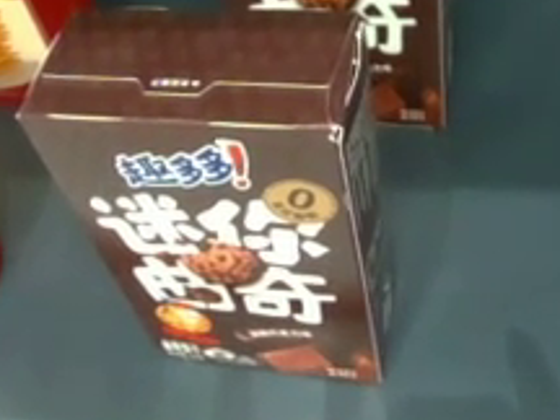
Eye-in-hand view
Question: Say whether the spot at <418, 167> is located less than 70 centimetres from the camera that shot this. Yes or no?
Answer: Yes.

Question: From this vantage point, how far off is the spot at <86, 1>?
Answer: It's roughly 44.0 centimetres from the lens.

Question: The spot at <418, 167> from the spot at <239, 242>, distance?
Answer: Roughly 15.2 centimetres in a straight line.

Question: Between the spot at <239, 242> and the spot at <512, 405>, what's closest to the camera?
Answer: The spot at <239, 242> is nearer the lens.

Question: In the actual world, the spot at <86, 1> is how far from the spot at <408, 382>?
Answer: Roughly 25.6 centimetres in a straight line.

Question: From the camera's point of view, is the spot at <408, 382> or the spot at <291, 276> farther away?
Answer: the spot at <408, 382>

